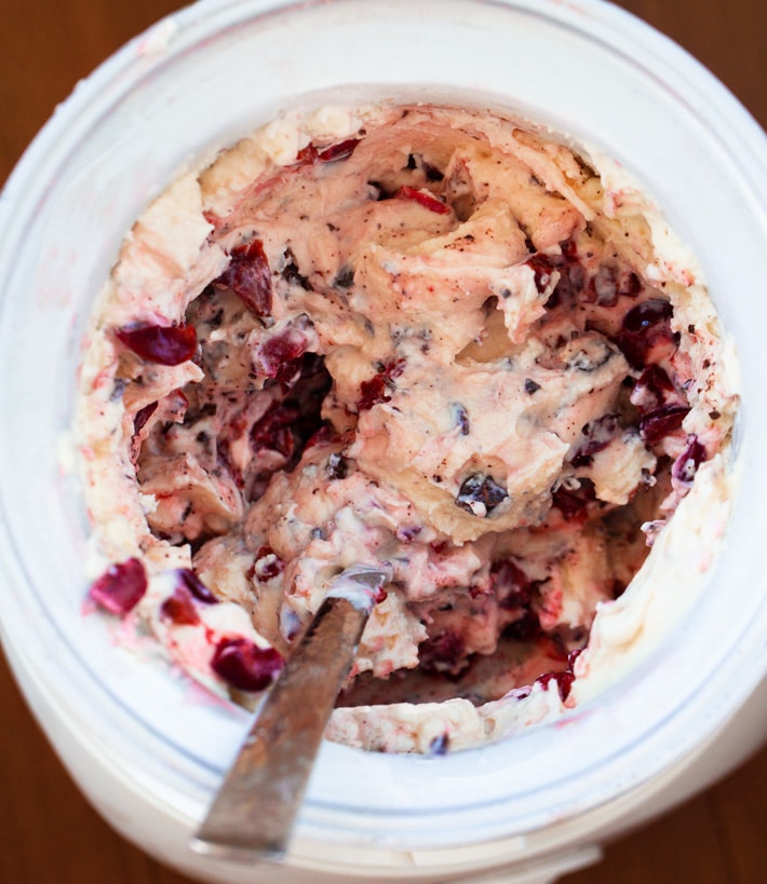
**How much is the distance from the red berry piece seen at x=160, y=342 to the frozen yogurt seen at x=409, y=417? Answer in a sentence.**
The real-world distance between the red berry piece seen at x=160, y=342 and the frozen yogurt seen at x=409, y=417 is approximately 58 millimeters.

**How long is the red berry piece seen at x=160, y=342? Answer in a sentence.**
In the real world, the longest dimension of the red berry piece seen at x=160, y=342 is about 14 millimeters.

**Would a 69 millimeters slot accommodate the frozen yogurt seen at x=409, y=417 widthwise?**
No

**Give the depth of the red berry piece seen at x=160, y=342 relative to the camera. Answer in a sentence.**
The red berry piece seen at x=160, y=342 has a depth from the camera of 270 millimeters.

